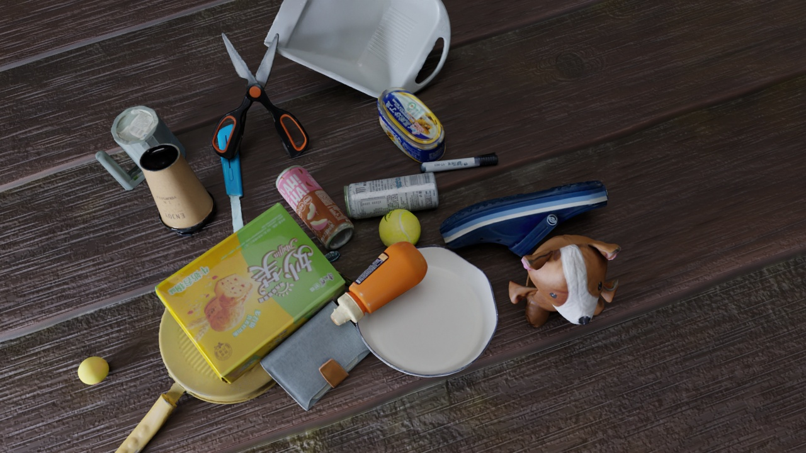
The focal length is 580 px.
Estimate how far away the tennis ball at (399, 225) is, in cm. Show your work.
Endpoints: (378, 227), (421, 227)
Physical span ~ 6.6 cm
Apparent span = 421 - 378 = 43 px
Distance from the camera = focal length * physical span / apparent span = 580 * 6.6 / 43 = 89.0 cm
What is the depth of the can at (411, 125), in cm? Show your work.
Endpoints: (380, 94), (442, 156)
Physical span ~ 14.9 cm
Apparent span = sqrt((442 - 380)**2 + (156 - 94)**2) = 88 px
Distance from the camera = focal length * physical span / apparent span = 580 * 14.9 / 88 = 98.2 cm
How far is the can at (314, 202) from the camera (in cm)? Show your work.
Endpoints: (283, 170), (346, 243)
Physical span ~ 15.5 cm
Apparent span = sqrt((346 - 283)**2 + (243 - 170)**2) = 96 px
Distance from the camera = focal length * physical span / apparent span = 580 * 15.5 / 96 = 93.6 cm
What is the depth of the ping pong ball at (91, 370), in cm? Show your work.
Endpoints: (77, 370), (109, 370)
Physical span ~ 4.7 cm
Apparent span = 109 - 77 = 32 px
Distance from the camera = focal length * physical span / apparent span = 580 * 4.7 / 32 = 85.2 cm
